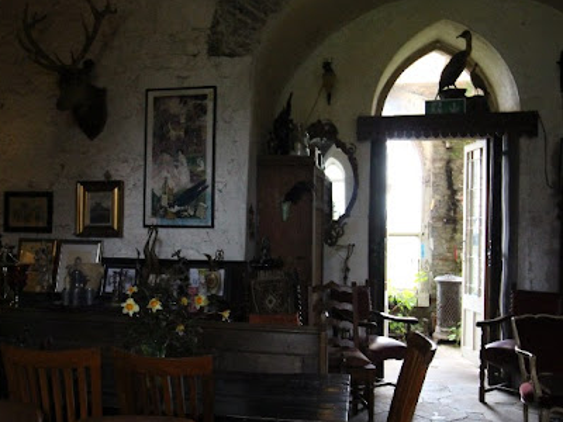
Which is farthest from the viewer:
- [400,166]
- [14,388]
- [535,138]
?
[400,166]

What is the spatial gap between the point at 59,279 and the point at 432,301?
21.5ft

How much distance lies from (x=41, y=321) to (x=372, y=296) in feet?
12.5

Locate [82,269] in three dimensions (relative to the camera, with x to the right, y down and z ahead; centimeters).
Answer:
(-174, 51, 460)

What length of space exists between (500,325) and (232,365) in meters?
3.90

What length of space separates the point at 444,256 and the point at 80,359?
842 centimetres

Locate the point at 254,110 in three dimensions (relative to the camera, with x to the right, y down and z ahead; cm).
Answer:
(-26, -91, 498)

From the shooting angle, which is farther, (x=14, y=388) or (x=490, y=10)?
(x=490, y=10)

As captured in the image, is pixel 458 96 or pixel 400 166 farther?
pixel 400 166

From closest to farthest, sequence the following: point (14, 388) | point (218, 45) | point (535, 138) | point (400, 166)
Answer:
point (14, 388) < point (218, 45) < point (535, 138) < point (400, 166)

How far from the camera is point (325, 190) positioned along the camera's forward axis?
6.16 metres

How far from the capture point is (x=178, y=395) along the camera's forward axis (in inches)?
82.8

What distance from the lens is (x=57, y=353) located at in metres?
2.08

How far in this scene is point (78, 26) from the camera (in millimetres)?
5126

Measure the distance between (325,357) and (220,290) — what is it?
6.00 ft

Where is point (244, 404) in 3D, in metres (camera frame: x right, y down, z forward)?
(-0.16, 0.84, 2.30)

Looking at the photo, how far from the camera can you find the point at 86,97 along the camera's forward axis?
479cm

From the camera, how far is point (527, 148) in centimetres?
622

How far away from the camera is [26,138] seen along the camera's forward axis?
5.14 meters

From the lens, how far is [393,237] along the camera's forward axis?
1024 cm

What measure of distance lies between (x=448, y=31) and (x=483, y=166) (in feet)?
5.33

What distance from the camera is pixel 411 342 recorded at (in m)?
2.42

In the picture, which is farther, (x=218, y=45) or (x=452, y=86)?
(x=452, y=86)
